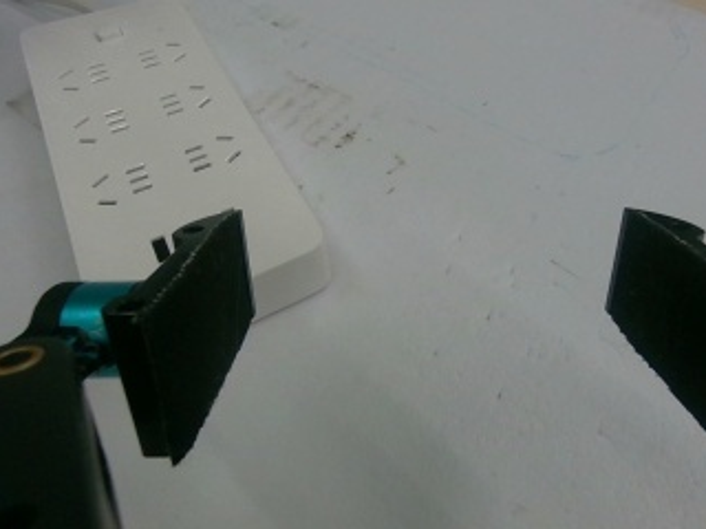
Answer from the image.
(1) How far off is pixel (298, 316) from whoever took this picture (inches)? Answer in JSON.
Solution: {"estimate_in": 7.9}
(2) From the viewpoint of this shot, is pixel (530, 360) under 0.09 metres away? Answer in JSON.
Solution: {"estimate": false}
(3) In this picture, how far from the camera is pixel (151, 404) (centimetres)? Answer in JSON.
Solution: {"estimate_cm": 7.6}
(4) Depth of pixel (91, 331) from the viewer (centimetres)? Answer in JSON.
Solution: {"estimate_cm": 8.3}
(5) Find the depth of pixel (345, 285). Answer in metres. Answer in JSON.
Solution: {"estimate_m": 0.208}
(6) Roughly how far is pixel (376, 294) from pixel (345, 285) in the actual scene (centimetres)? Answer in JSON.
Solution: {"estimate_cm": 1.4}
